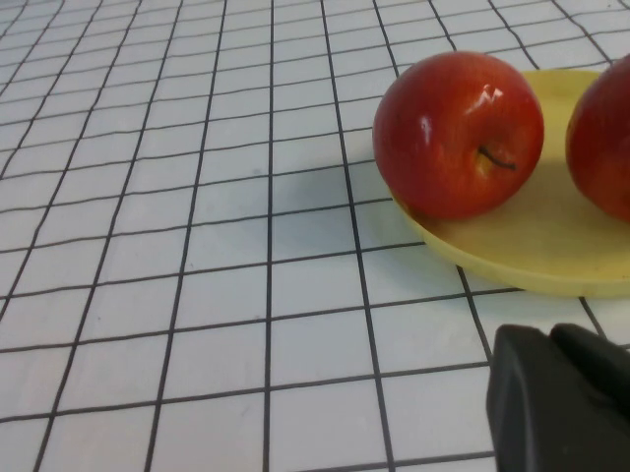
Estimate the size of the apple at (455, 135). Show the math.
Actual size: about 8.0 cm
Opposite edges: (384, 180), (531, 88)
Size in the image = sqrt((531 - 384)^2 + (180 - 88)^2) = 173 px
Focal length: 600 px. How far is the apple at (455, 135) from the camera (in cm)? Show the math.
Depth = focal length * actual size / size in the image = 600 * 8.0 / 173 = 27.7 cm
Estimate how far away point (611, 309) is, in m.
0.267
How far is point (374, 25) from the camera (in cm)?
52.6
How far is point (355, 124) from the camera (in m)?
0.411
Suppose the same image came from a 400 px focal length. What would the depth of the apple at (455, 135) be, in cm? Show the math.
Depth = focal length * actual size / size in the image = 400 * 8.0 / 173 = 18.5 cm
